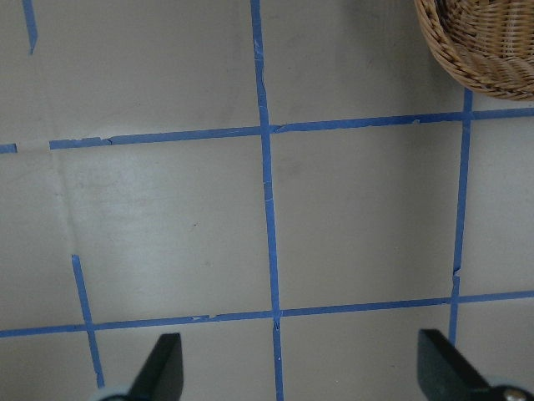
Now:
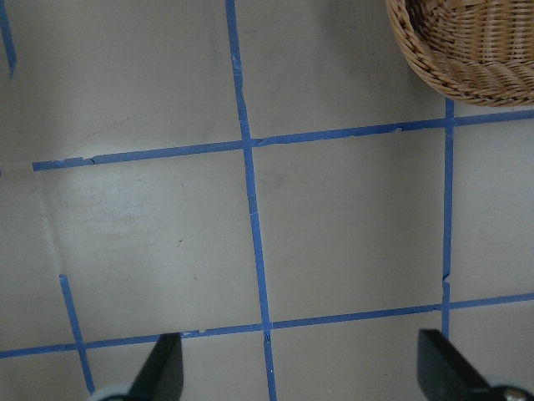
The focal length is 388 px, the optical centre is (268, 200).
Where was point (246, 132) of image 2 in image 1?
[265, 118]
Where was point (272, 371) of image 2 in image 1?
[279, 359]
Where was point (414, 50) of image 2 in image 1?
[439, 40]
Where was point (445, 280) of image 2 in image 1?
[455, 273]
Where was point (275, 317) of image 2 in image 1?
[285, 305]
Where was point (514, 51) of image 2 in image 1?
out of view
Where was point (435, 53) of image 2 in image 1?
[457, 45]
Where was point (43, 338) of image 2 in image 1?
[53, 318]
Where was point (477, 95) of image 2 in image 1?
[498, 88]
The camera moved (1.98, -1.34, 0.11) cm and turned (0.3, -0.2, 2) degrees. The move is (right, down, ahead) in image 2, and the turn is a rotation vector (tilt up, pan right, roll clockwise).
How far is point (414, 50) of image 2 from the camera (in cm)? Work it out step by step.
Match in image 1: (439, 40)
Lens distortion: small
With the camera's turn undone = (439, 40) rotated by (-0.3, 0.2, -2) degrees = (435, 36)
Shift in x = 435 − 414 = 21 px
Pixels from centre = 435 − 268 = 167 px
Depth = (focal length × move right − pixels from centre × move ahead) ÷ shift = (388 × 1.98 − 167 × 0.11) ÷ 21 = (768.24 − 18.37) ÷ 21 = 749.87 ÷ 21 = 35.7 cm
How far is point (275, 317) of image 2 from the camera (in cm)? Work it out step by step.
Match in image 1: (285, 305)
Lens distortion: small
With the camera's turn undone = (285, 305) rotated by (-0.3, 0.2, -2) degrees = (290, 307)
Shift in x = 290 − 275 = 15 px
Pixels from centre = 290 − 268 = 22 px
Depth = (focal length × move right − pixels from centre × move ahead) ÷ shift = (388 × 1.98 − 22 × 0.11) ÷ 15 = (768.24 − 2.42) ÷ 15 = 765.82 ÷ 15 = 51.1 cm
